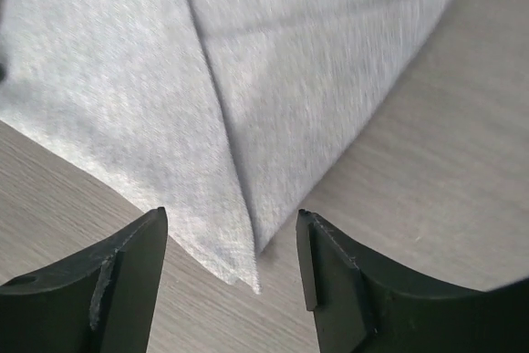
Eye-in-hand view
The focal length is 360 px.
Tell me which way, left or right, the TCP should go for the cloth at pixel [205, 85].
Left, as far as I can tell.
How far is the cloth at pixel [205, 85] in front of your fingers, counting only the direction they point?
105 mm.
